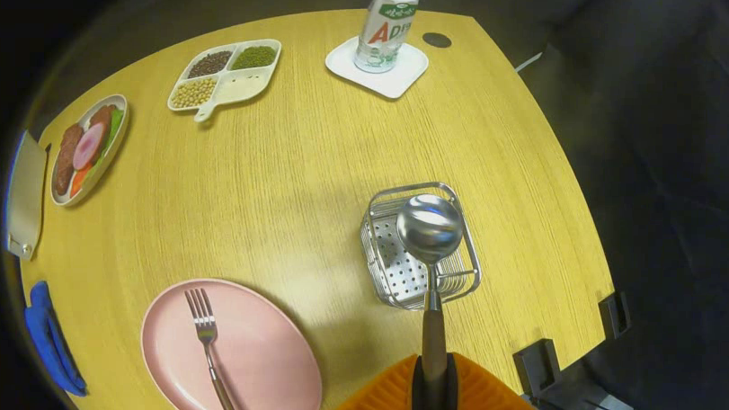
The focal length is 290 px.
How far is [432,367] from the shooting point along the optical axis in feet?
0.353

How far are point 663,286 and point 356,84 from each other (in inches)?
34.05

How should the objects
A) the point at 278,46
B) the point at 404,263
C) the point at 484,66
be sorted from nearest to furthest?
the point at 404,263, the point at 278,46, the point at 484,66

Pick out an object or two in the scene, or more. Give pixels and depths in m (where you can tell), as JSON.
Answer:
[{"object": "wire cutlery holder", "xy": [396, 268]}, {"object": "pink plate", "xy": [262, 358], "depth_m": 0.245}, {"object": "fork", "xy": [206, 334], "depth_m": 0.243}, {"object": "spoon", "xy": [430, 250]}]

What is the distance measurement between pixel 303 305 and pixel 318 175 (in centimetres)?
16.2

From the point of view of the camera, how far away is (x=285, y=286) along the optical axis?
0.284 metres

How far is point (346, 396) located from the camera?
0.239 meters

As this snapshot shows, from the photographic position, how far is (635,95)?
1.311 feet

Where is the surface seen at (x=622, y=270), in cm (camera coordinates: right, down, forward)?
(69.3, 18.5, 55.7)

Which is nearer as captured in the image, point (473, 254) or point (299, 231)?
point (473, 254)

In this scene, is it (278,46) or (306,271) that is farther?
(278,46)

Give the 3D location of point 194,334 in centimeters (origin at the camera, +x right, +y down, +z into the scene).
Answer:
(-19.1, 14.1, 24.6)

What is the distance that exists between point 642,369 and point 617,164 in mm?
842

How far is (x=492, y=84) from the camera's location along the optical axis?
45.3cm

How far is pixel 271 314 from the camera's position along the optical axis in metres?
0.253

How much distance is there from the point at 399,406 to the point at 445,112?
0.415 m

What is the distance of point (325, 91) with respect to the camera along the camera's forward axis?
1.299 ft

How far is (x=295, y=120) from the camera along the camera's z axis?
36.8cm
